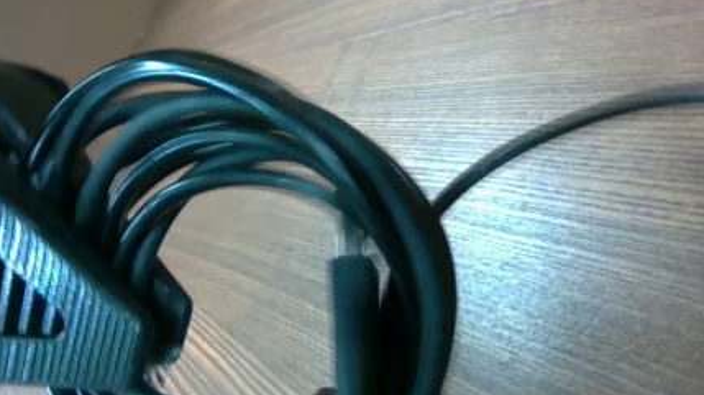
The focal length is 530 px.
Q1. Is it the case that point (696, 54) is closer to the camera than point (471, 190)? Answer in JSON.
A1. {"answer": true}

Q2. Am I right that point (516, 197) is closer to the camera than point (99, 286), or not? Answer in JSON.
A2. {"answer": false}

Q3. Point (246, 202) and point (581, 110): which of them is farther from the lens? Answer in JSON.
A3. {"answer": "point (246, 202)"}

Q4. how far apart point (581, 110) and point (516, 197)
Answer in centimeters. Answer in JSON.
A4. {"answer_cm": 4.6}

